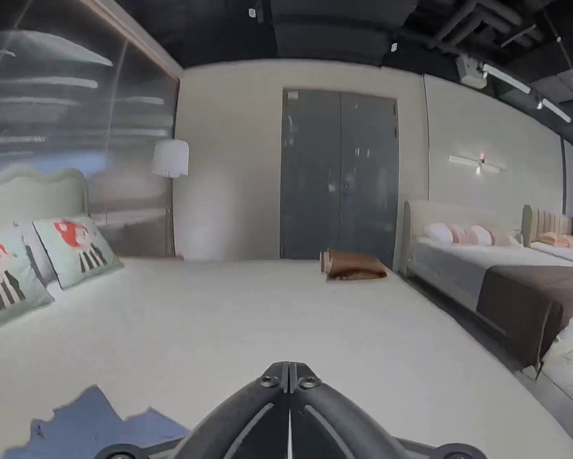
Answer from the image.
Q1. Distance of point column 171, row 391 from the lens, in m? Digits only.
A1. 0.327

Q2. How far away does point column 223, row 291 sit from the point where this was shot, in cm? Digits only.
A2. 83.9

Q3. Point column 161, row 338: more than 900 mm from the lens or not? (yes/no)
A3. no

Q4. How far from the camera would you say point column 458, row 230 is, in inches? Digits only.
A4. 89.2

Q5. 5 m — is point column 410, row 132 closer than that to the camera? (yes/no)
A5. yes

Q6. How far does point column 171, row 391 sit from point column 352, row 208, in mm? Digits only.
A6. 2769

